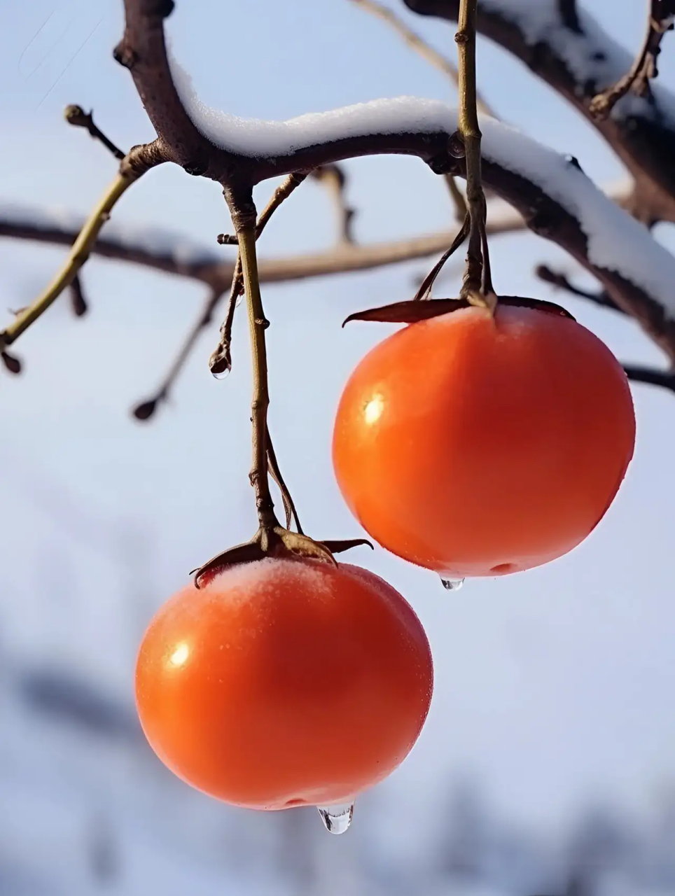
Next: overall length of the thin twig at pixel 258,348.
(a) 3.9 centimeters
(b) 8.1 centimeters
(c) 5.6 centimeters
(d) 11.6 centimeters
(b) 8.1 centimeters
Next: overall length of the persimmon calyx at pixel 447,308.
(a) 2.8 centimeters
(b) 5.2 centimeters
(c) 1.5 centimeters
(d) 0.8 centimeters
(b) 5.2 centimeters
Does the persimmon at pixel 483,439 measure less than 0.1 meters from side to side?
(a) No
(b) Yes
(b) Yes
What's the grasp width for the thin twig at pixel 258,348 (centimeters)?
0.3 centimeters
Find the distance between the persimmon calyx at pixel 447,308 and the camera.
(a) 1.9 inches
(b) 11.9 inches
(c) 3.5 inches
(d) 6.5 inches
(b) 11.9 inches
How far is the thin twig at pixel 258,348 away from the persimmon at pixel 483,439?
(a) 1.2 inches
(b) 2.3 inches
(b) 2.3 inches
